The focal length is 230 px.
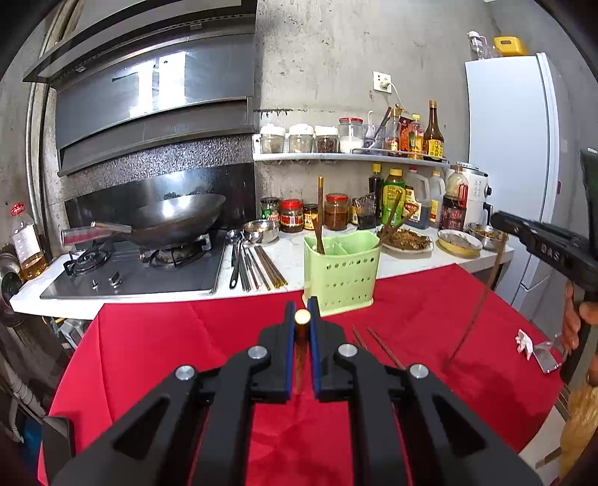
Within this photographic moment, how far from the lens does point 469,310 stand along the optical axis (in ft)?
1.316

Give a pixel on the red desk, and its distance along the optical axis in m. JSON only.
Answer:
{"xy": [157, 337], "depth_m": 0.357}

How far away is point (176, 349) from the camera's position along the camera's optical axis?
1.106 ft

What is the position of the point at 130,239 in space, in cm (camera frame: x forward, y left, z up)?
(48.3, 43.6, 3.2)

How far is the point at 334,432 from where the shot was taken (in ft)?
0.720

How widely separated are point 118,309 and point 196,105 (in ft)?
2.221

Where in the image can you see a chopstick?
(301, 350)

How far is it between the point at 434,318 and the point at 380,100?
0.840 meters

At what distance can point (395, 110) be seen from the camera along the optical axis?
0.703 metres

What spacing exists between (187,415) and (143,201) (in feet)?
3.073

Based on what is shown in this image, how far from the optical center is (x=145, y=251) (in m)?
0.603

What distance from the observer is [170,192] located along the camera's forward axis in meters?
0.760

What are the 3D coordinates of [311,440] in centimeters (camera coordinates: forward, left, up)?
(21.1, -1.6, -23.0)

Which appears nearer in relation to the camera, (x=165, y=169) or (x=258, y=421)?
(x=258, y=421)

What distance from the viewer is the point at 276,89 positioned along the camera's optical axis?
681 mm

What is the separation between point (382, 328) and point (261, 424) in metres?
0.270

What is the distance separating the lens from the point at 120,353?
0.301 m

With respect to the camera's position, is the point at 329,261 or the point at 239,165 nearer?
the point at 329,261

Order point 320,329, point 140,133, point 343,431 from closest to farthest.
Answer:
point 320,329
point 343,431
point 140,133
